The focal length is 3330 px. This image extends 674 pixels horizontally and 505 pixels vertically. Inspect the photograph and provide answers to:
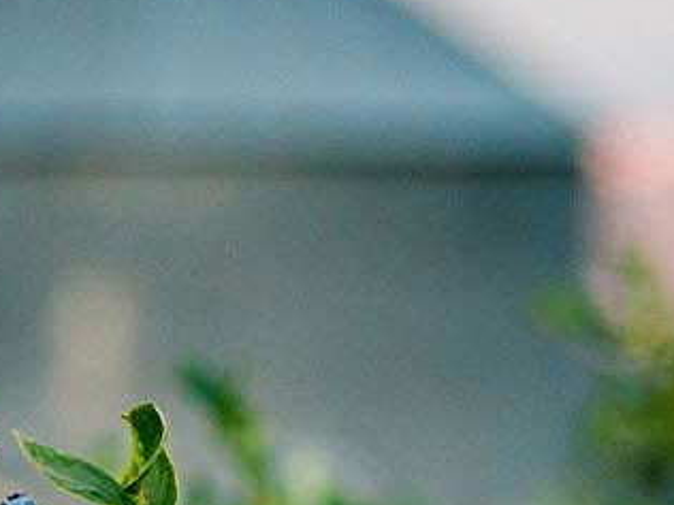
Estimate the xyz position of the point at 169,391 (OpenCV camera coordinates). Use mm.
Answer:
(-783, 658, 15988)

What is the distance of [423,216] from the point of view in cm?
1669

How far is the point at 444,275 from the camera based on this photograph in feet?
54.5

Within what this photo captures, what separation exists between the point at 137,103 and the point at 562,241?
2.26m

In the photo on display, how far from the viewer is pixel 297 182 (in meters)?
16.8

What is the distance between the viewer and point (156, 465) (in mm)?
1840

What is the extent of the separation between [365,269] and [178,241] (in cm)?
97

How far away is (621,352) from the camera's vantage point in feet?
14.8

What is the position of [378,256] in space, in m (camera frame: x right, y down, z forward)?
(0.21, 0.02, 16.57)

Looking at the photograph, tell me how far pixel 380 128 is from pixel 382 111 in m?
0.12

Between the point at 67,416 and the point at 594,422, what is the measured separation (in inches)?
482

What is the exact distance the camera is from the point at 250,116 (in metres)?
16.9

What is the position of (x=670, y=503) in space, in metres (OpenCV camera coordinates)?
(0.50, 0.38, 4.95)

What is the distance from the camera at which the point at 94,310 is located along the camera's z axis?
16823 mm

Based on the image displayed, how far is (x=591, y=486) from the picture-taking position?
633 centimetres

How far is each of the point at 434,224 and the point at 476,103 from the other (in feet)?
2.50

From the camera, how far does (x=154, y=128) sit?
17.0 meters
